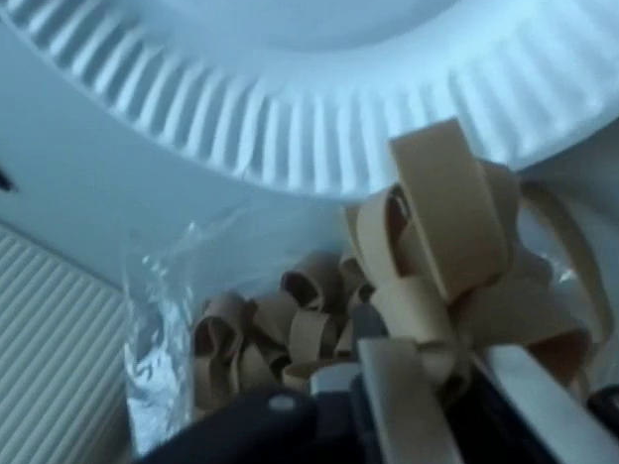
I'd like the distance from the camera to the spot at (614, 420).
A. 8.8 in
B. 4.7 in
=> B
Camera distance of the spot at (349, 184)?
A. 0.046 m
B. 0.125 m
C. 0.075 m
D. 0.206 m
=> D
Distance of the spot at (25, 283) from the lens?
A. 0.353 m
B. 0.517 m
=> A
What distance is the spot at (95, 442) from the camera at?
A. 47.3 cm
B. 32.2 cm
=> B
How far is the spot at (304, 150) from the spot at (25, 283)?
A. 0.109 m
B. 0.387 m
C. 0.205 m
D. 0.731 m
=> C
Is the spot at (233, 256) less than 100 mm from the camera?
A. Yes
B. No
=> B
